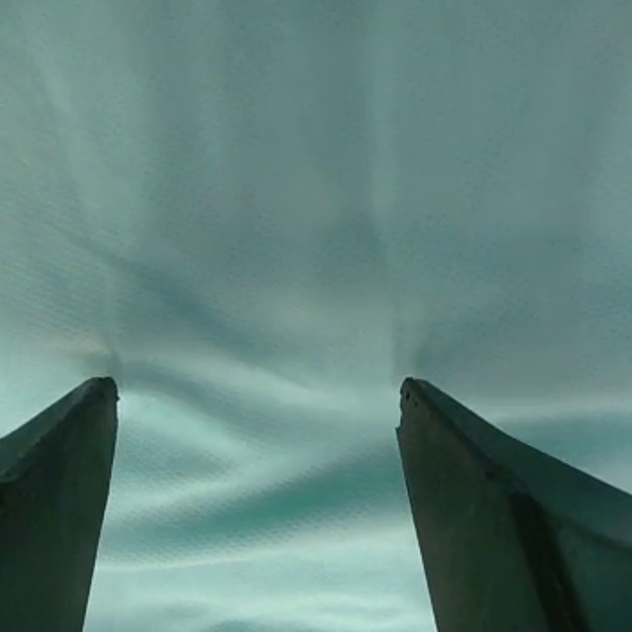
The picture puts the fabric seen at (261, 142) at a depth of 13 cm.
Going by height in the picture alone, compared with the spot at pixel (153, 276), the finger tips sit lower.
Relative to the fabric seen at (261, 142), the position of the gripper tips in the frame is lower.
